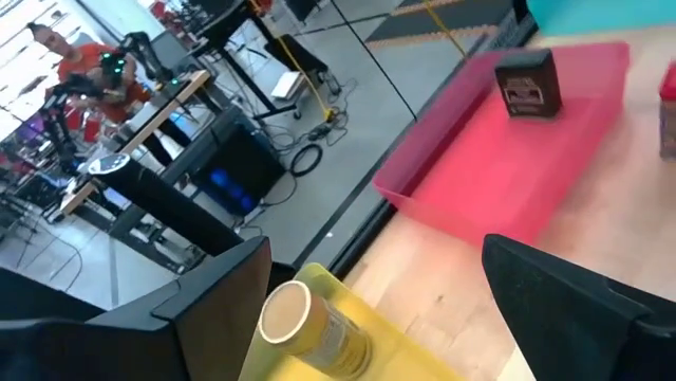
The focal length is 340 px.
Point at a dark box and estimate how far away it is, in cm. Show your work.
Location: (526, 83)
Edges: (522, 53), (533, 118)
Size in the image = √((533 - 522)² + (118 - 53)²) = 66 px
Actual size ≈ 8.3 cm
Depth = focal length · actual size / size in the image = 340 · 8.3 / 66 = 42.8 cm
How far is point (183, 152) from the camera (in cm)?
227.6
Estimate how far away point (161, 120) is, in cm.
223.8
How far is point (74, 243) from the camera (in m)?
4.061
